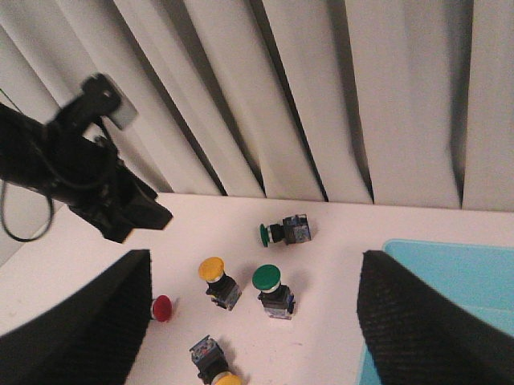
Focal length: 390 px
Query: Do you know how wide the yellow button at (211, 268) is? Tell me briefly.
Result: For the yellow button at (211, 268), the width is 1.4 inches.
Query: Quick one: depth of the yellow button at (211, 268)? Tell me briefly.
Result: Looking through the camera, the yellow button at (211, 268) is about 21.5 inches away.
